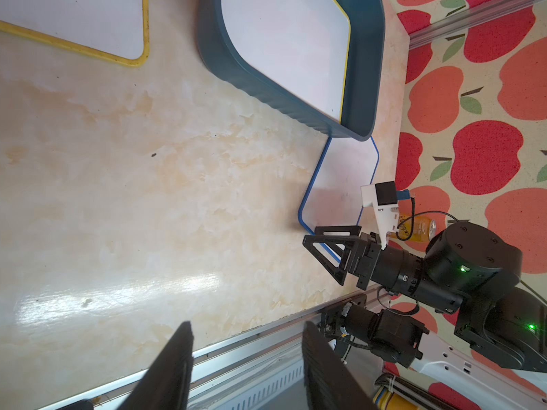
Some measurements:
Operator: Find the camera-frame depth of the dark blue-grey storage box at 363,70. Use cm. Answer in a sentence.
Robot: From the lens, the dark blue-grey storage box at 363,70 is about 45.3 cm away.
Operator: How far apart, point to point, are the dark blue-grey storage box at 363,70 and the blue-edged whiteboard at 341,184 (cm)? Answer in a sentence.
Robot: The distance of the dark blue-grey storage box at 363,70 from the blue-edged whiteboard at 341,184 is about 20.6 cm.
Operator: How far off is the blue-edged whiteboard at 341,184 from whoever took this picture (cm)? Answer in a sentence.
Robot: The camera is separated from the blue-edged whiteboard at 341,184 by 50.4 cm.
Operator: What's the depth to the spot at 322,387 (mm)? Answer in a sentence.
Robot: The camera sees the spot at 322,387 at a depth of 73 mm.
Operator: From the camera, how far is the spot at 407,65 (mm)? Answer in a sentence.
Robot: The spot at 407,65 appears at a camera distance of 737 mm.
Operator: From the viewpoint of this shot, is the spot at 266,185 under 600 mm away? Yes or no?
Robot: yes
